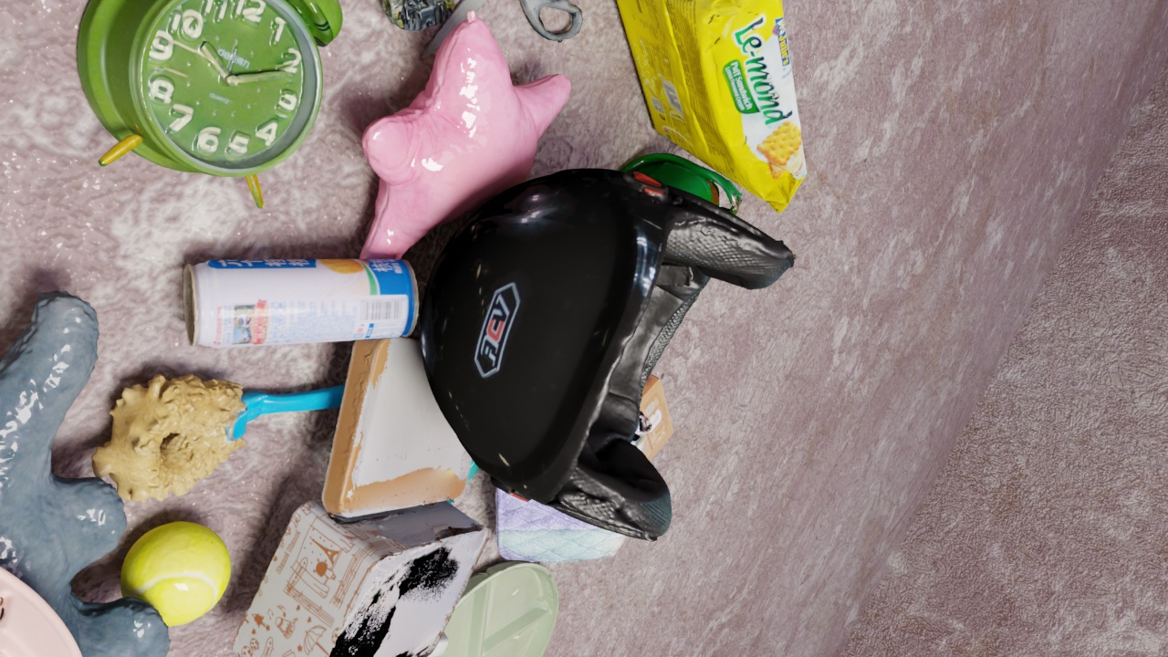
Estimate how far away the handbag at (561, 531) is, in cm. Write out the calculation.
Endpoints: (496, 508), (655, 424)
True span ≈ 16.6 cm
Apparent span = sqrt((655 - 496)^2 + (508 - 424)^2) = 180 px
Focal length ≈ 840 px
Depth = focal length * true span / apparent span = 840 * 16.6 / 180 = 77.5 cm
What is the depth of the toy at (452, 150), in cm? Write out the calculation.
Endpoints: (510, 79), (359, 256)
True span ≈ 16.1 cm
Apparent span = sqrt((510 - 359)^2 + (256 - 79)^2) = 233 px
Depth = focal length * true span / apparent span = 840 * 16.1 / 233 = 58.0 cm
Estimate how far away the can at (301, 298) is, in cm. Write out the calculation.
Endpoints: (186, 302), (417, 302)
True span ≈ 14.5 cm
Apparent span = 417 - 186 = 231 px
Depth = focal length * true span / apparent span = 840 * 14.5 / 231 = 52.7 cm
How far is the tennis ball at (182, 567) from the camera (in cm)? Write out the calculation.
Endpoints: (120, 573), (231, 573)
True span ≈ 7.2 cm
Apparent span = 231 - 120 = 111 px
Depth = focal length * true span / apparent span = 840 * 7.2 / 111 = 54.5 cm
